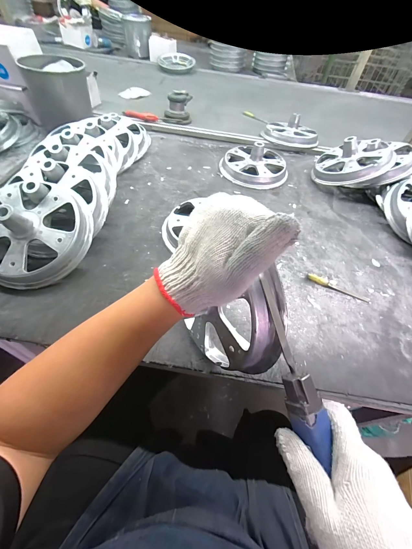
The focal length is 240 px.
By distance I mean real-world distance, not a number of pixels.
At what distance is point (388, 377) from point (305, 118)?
1.185 meters

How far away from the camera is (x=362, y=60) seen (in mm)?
1152

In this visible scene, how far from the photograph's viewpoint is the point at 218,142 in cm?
82.6

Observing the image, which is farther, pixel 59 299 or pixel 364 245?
pixel 364 245

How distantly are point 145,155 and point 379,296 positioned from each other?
0.723 m

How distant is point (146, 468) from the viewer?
0.401m

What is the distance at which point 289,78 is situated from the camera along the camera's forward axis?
1.275 meters

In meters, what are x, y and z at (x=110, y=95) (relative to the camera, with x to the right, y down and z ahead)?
(-0.411, -0.769, 1.021)

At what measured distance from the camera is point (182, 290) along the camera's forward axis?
0.741ft

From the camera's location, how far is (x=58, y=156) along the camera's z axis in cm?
52.1

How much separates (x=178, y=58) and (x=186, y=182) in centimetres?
112.0

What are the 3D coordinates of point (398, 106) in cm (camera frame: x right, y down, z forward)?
(82.4, -71.6, 101.5)

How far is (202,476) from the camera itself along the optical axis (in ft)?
1.417

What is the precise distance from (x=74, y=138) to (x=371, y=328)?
76.2cm

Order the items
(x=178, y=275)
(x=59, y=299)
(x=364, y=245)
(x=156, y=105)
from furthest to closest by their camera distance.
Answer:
(x=156, y=105) → (x=364, y=245) → (x=59, y=299) → (x=178, y=275)

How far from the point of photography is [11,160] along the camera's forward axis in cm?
66.4

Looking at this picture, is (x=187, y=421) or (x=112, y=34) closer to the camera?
(x=187, y=421)

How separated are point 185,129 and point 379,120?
842 mm

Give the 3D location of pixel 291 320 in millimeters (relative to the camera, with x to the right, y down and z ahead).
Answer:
(155, 84, 432)

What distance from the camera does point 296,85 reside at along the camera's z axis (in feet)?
3.927

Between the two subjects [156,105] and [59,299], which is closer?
[59,299]

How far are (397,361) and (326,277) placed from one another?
18.6 centimetres

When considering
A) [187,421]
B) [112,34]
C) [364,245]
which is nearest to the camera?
[364,245]
